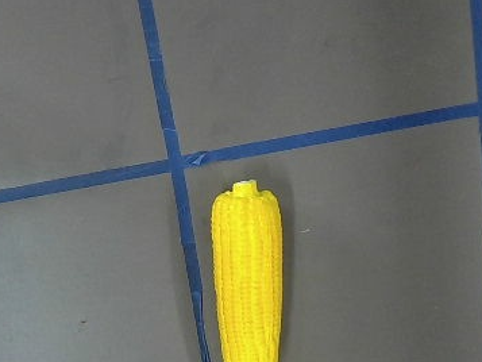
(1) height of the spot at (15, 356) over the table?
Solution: It's 0 mm up.
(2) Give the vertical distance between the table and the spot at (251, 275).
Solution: Its height is 45 mm.
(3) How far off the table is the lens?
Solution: The camera is at 478 mm.
